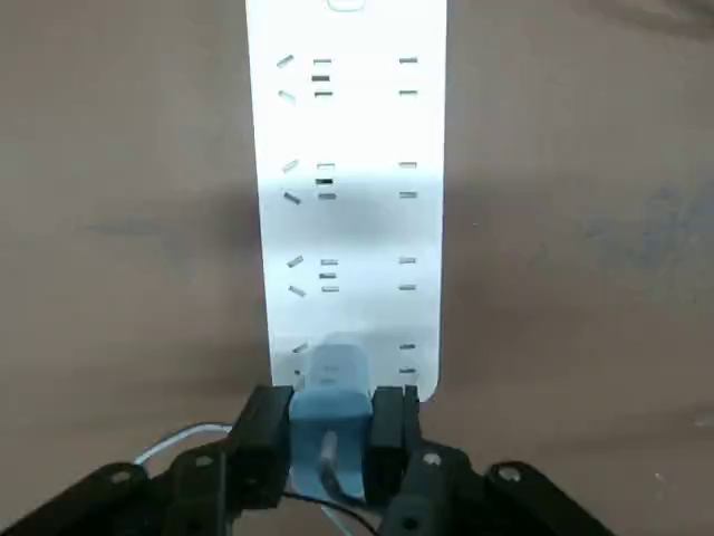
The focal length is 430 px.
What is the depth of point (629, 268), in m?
0.220
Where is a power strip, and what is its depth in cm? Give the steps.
Pixel: (348, 77)
Endpoints: (259, 199), (442, 199)
Size in the image = 442 - 259 = 183 px
Actual size: about 7.8 cm
Distance from the camera = focal length * actual size / size in the image = 430 * 7.8 / 183 = 18.3 cm
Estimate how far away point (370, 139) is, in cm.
17.8
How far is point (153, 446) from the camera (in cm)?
23.5
